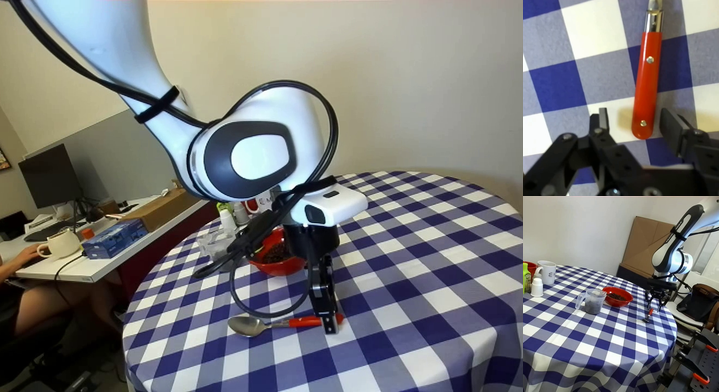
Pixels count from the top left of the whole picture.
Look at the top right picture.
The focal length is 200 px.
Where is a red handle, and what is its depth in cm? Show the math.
Pixel: (647, 82)
Opposite edges: (641, 139), (652, 31)
Size in the image = sqrt((652 - 641)^2 + (139 - 31)^2) = 109 px
Physical size ≈ 8.8 cm
Depth = focal length * physical size / size in the image = 200 * 8.8 / 109 = 16.1 cm
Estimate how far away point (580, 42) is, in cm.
16.4
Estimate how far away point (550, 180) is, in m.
0.085
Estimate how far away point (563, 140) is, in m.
0.113
